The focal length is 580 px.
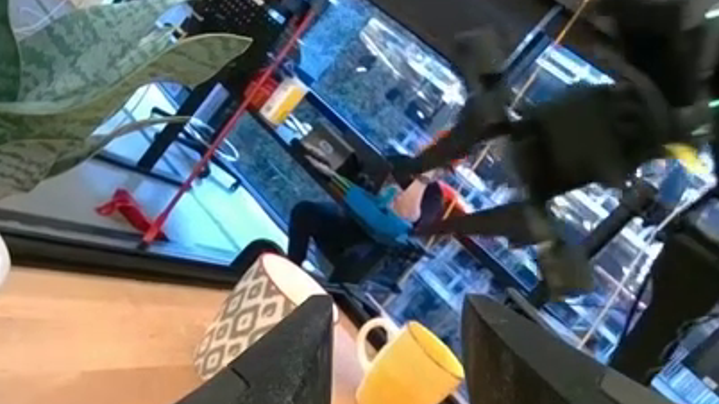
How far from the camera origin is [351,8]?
3728 mm

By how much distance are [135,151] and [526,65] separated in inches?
84.65

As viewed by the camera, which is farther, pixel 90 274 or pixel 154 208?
pixel 154 208

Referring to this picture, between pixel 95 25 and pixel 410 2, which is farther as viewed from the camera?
pixel 410 2

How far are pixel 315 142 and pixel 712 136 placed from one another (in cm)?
202.4

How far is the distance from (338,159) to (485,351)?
2.261 meters

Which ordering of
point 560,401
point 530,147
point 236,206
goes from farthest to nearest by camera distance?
point 236,206 → point 530,147 → point 560,401

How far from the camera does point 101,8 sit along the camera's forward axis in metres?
0.277

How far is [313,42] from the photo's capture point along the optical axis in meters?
3.811

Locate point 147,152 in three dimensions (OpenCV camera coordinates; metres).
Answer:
(-1.021, -0.236, 2.756)

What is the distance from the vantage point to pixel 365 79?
365.6 cm

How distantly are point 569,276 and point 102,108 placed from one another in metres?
0.294

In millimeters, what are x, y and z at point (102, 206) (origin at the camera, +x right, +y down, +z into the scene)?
(-989, 17, 2193)

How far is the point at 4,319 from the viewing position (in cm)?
35.4

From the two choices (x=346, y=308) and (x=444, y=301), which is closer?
(x=346, y=308)

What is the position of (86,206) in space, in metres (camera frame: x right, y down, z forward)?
(-1.012, 0.016, 2.107)

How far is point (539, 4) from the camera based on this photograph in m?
3.291

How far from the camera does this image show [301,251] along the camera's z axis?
2.642 m

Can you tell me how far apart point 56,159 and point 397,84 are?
342.5cm

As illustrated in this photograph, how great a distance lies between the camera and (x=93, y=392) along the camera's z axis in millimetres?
359

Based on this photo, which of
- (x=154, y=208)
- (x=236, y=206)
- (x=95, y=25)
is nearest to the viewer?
(x=95, y=25)

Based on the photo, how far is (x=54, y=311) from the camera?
0.392 m

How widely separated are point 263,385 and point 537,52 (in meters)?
3.463
